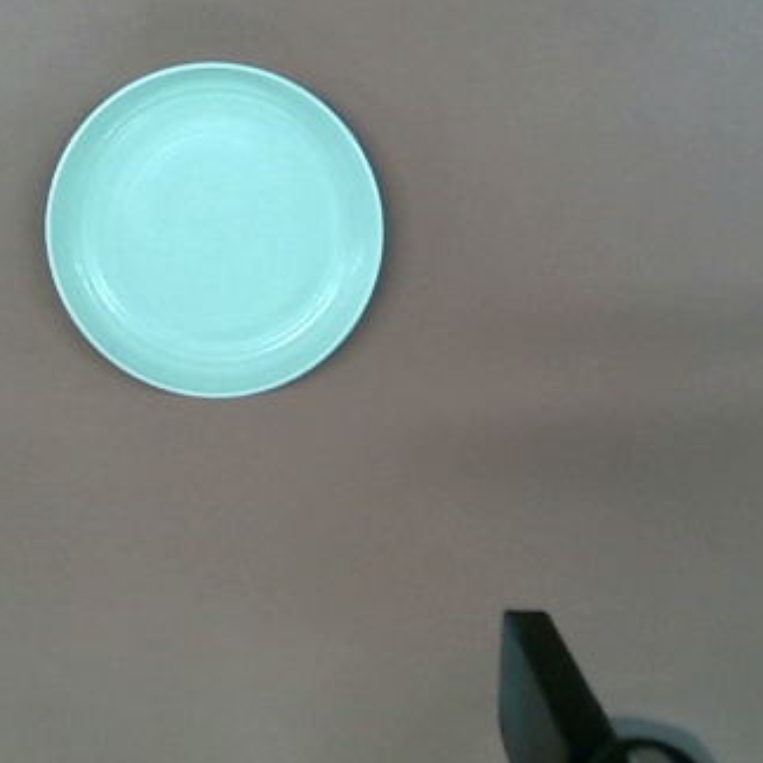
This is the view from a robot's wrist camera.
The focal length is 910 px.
Please check if the fingers are aligned to the pale green plate at 215,229 within 3 centimetres. (yes/no) no
How far forward of the tool tip is the pale green plate at 215,229, along the tool axis? 40.5 centimetres
